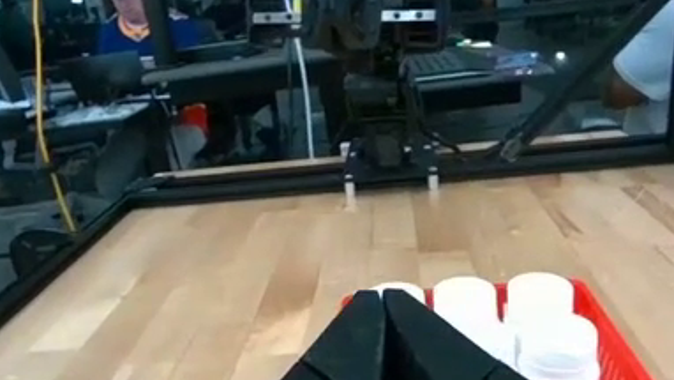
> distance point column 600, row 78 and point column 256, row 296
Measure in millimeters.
569 mm.
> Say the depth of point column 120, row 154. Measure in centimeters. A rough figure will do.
231 cm.
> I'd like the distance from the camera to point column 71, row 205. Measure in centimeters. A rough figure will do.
244 cm.
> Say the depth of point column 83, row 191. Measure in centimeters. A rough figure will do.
247 cm.
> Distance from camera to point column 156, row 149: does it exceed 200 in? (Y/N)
N.
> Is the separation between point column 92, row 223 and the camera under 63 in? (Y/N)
Y.
